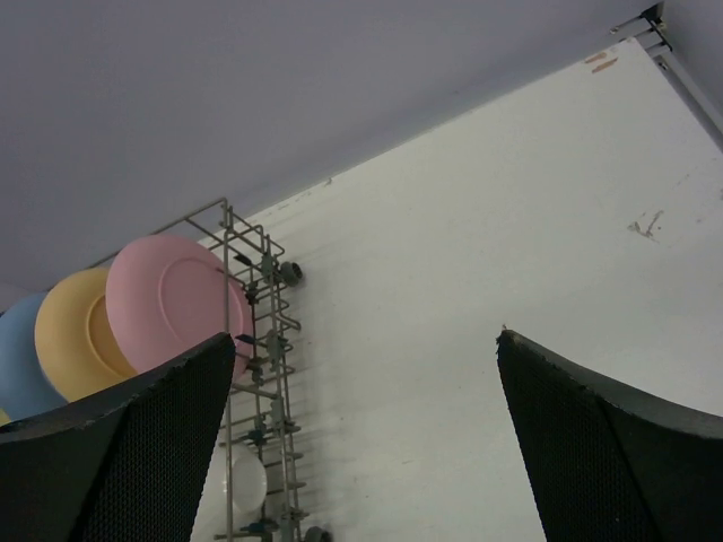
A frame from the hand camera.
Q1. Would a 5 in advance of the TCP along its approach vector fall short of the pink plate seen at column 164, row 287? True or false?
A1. true

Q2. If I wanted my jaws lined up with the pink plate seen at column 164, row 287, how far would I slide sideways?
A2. 21.1 cm to the left

